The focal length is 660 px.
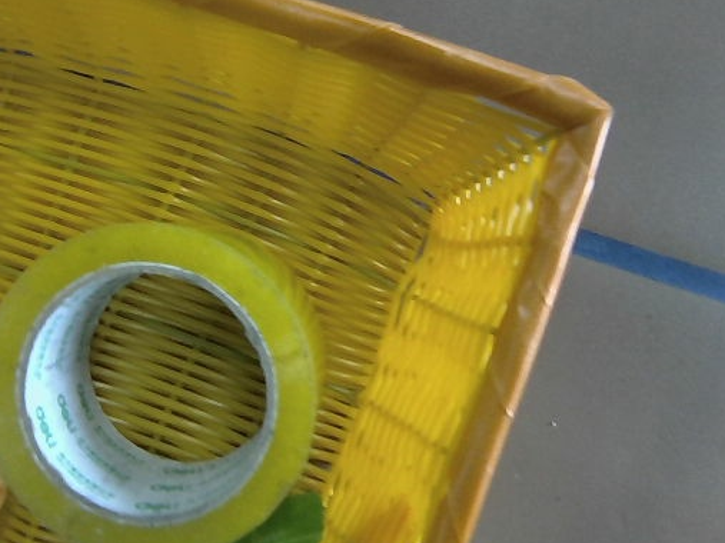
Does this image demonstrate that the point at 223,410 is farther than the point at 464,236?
Yes

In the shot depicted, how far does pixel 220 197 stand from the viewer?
249 mm

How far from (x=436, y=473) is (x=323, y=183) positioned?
0.363 ft

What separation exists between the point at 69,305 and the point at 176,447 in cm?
7.2

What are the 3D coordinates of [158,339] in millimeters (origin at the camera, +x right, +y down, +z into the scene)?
(-78, 26, 250)

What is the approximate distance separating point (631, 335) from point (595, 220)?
1.77 inches

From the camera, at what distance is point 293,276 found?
0.243m

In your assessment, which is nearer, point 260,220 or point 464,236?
point 464,236

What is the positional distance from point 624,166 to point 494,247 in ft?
0.260

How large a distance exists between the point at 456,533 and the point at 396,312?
82mm

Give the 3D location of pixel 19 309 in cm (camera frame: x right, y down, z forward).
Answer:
(-10.9, 1.2, 20.6)

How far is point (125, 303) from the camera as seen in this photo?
250 mm

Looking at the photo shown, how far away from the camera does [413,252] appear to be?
0.247 m

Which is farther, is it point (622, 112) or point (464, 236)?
point (622, 112)

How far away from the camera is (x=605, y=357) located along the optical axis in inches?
10.00

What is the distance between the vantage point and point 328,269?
0.817 feet

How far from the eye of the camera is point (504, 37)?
254 mm

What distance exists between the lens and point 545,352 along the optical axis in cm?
25.5

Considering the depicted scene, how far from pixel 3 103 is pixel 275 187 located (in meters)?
0.111

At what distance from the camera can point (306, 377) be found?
0.203m

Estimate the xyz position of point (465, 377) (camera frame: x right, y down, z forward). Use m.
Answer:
(0.031, 0.032, 0.202)
